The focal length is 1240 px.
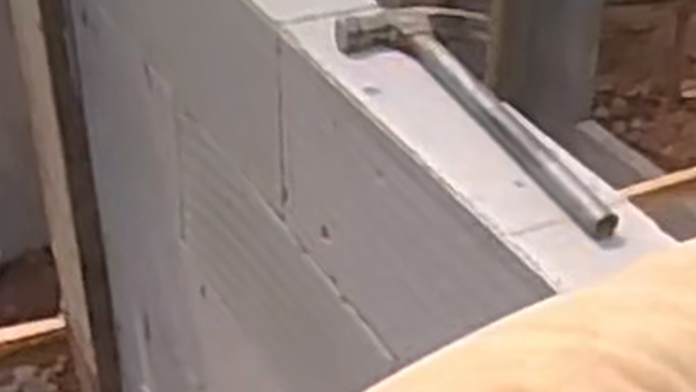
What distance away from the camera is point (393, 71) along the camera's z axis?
102.0 centimetres

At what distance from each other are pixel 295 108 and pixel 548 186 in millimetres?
316

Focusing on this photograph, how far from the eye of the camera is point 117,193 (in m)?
1.938

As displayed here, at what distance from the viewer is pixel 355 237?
1051 millimetres

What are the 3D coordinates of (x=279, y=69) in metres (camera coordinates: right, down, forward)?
(-0.059, -0.110, 1.095)

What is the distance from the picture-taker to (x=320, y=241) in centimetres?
110.8

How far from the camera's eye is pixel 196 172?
1.433 metres

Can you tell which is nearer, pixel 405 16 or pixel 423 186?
pixel 423 186

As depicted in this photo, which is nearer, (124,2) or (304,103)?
(304,103)

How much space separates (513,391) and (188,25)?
45.85 inches

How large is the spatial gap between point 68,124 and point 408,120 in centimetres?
110.6

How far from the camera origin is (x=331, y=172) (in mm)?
1058

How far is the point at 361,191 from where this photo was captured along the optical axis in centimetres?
100.2

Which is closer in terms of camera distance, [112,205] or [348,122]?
[348,122]

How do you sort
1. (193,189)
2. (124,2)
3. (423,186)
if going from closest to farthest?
(423,186) < (193,189) < (124,2)

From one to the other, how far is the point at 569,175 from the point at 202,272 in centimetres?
77.5

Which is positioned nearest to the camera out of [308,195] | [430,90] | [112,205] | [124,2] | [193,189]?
[430,90]

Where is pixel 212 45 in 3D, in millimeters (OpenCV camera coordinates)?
(-134, -151, 1267)

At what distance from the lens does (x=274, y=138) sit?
45.39 inches

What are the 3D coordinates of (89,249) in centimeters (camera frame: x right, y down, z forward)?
(-41.7, 8.8, 207.2)

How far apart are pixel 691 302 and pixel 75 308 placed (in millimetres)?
2162

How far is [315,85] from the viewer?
1.027 meters

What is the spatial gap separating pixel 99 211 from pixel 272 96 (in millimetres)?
936
